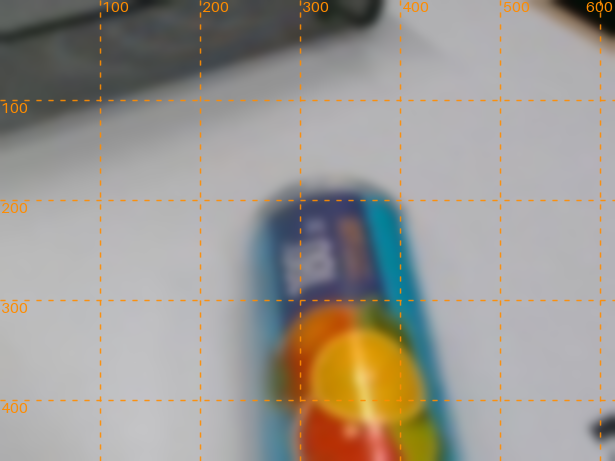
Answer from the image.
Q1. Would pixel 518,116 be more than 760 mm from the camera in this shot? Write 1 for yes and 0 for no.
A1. 0

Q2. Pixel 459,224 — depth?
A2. 424 mm

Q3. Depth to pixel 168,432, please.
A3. 301 mm

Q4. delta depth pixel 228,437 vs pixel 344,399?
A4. 51 mm

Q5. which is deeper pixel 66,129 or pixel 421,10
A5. pixel 421,10

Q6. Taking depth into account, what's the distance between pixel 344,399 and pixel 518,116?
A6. 285 mm

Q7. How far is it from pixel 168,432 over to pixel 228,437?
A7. 20 mm

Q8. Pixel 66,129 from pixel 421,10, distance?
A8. 251 mm

